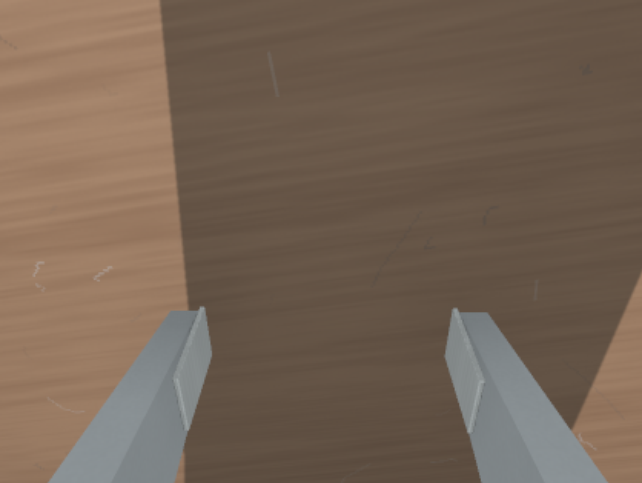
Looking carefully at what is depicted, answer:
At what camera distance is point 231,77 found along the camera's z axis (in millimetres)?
86

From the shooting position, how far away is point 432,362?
123mm

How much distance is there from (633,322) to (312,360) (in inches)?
3.16

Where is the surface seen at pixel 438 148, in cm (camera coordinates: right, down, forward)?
(2.3, -1.8, 9.3)

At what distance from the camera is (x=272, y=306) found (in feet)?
0.37

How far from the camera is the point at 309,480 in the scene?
5.90 inches

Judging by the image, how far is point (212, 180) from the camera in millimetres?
97

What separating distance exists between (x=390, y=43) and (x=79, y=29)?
5.5 cm

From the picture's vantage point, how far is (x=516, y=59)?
0.09 meters

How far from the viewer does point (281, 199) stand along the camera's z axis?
0.10 metres

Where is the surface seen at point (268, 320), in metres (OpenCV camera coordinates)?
(-0.013, 0.019, 0.116)

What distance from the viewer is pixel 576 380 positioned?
0.13 meters

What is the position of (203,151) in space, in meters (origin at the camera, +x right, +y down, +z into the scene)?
(-0.023, -0.018, 0.094)

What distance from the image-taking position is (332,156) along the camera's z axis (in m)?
0.09
